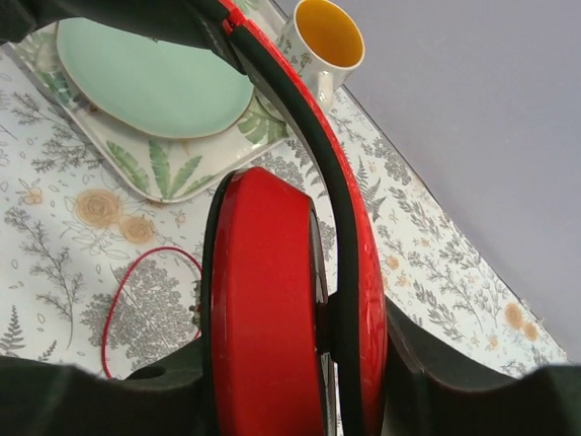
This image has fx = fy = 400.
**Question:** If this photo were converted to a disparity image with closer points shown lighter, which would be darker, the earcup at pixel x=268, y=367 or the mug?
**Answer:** the mug

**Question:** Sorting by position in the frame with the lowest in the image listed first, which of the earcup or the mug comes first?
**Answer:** the earcup

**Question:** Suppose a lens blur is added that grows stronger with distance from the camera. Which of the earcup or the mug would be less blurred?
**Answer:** the earcup

